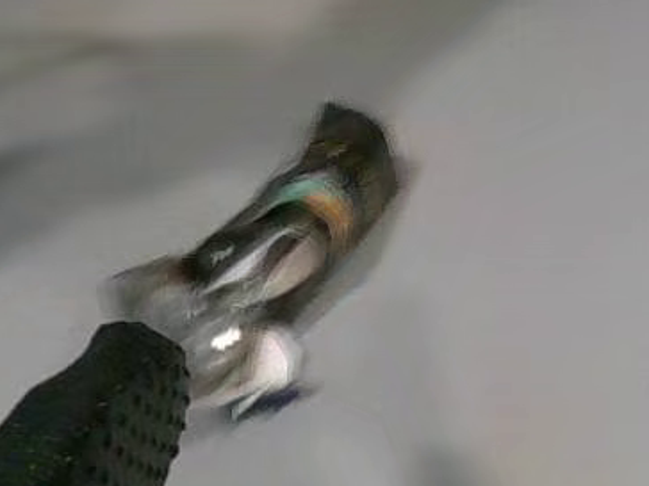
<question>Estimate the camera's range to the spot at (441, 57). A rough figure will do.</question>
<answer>33 cm.</answer>
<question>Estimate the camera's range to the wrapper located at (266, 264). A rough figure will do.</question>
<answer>22 cm.</answer>
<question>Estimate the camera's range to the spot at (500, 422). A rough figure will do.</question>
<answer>19 cm.</answer>
